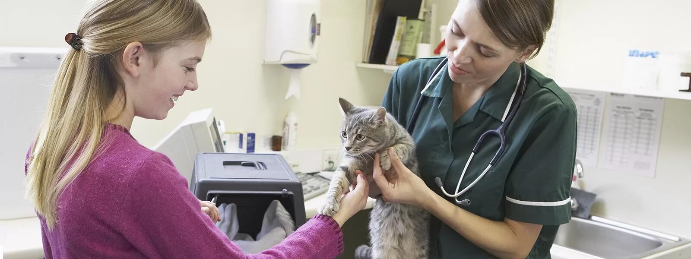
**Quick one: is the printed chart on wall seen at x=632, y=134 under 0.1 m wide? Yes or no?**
No.

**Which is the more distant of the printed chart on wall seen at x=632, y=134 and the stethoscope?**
The printed chart on wall.

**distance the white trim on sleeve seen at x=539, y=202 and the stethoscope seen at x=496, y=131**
About 0.20 m.

